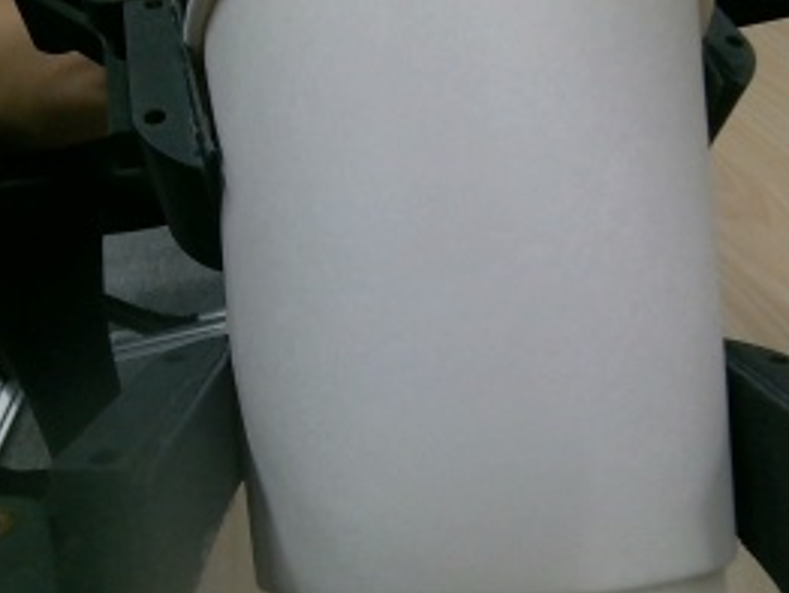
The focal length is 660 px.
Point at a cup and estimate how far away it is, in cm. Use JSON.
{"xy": [480, 278], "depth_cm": 6.7}
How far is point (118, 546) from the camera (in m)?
0.062
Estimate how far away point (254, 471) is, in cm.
8.0
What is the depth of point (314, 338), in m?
0.071
